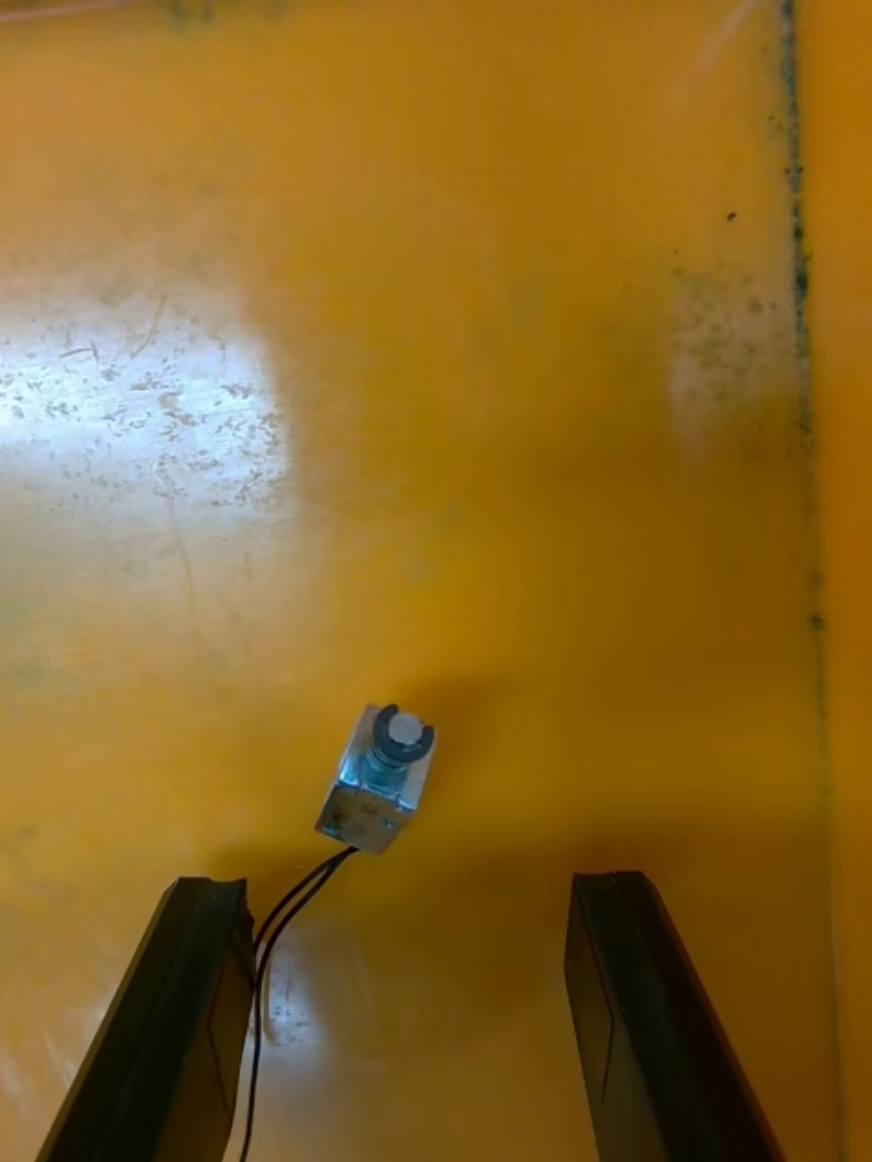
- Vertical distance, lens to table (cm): 10.2
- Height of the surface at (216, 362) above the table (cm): 0.0
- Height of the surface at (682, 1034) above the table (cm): 3.7
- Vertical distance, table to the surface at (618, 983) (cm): 3.0
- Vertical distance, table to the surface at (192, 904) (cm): 1.6
